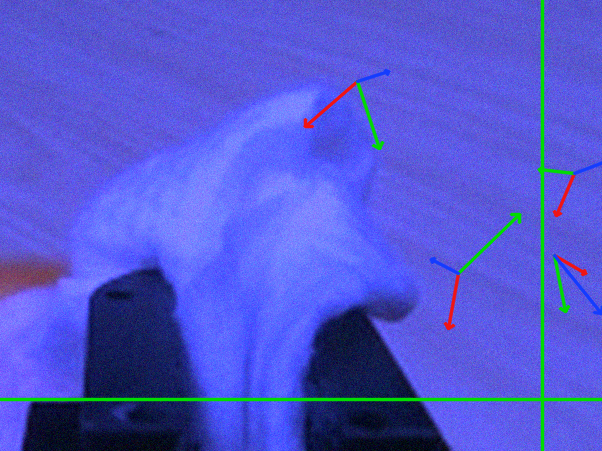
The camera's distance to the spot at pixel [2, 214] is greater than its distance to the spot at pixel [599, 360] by 6 cm.
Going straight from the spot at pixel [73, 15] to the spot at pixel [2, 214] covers 15 cm.
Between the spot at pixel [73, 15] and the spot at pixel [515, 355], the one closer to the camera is the spot at pixel [515, 355].
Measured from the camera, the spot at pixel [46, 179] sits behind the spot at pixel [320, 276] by 24 cm.
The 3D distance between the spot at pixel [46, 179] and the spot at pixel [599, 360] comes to 18 cm.
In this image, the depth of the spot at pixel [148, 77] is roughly 38 cm.
